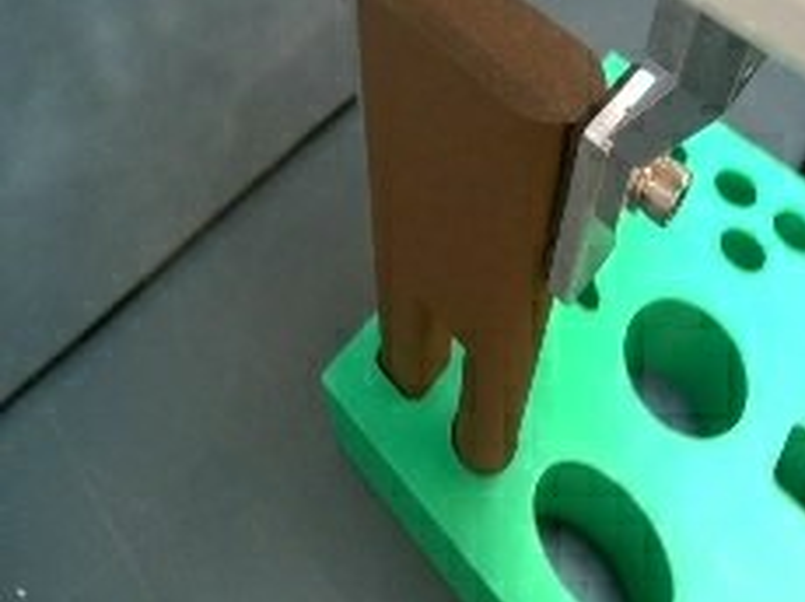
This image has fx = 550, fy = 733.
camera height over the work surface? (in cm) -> It's 25.3cm up.
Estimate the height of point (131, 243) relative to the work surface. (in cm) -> It's 1.7cm up.
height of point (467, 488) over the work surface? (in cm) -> Its height is 4.8cm.
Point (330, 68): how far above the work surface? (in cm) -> It's 1.7cm up.
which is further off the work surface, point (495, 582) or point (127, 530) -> Point (495, 582) is higher.
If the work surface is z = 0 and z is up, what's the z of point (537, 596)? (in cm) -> It's 4.8cm up.
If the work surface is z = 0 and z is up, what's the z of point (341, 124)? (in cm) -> It's 0.0cm up.
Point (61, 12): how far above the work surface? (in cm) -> Its height is 8.7cm.
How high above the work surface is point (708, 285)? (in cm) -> Its height is 4.9cm.
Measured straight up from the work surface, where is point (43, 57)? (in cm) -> It's 7.9cm up.
